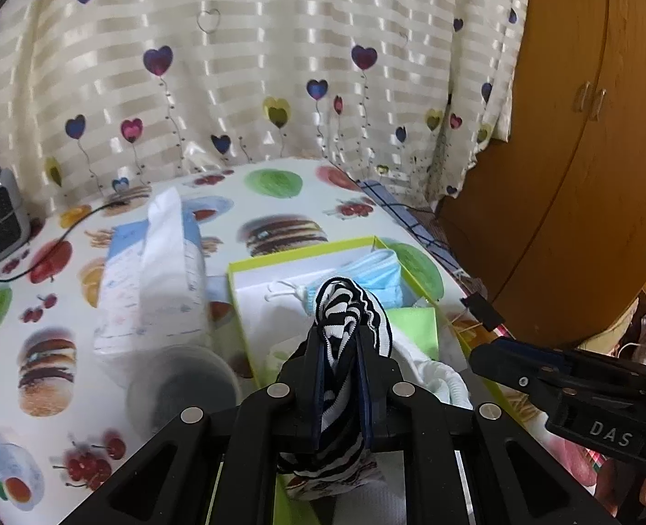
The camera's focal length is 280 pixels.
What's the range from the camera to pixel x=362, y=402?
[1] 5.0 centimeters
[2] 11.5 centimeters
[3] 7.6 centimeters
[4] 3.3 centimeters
3
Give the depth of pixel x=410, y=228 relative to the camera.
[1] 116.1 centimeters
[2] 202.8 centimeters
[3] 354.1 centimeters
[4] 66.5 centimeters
4
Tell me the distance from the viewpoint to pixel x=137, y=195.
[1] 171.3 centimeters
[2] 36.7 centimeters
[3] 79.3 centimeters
2
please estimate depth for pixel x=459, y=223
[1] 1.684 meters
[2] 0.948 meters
2
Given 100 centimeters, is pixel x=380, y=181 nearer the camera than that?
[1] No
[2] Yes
2
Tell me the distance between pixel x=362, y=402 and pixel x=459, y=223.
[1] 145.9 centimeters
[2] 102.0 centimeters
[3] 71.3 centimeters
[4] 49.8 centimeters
2
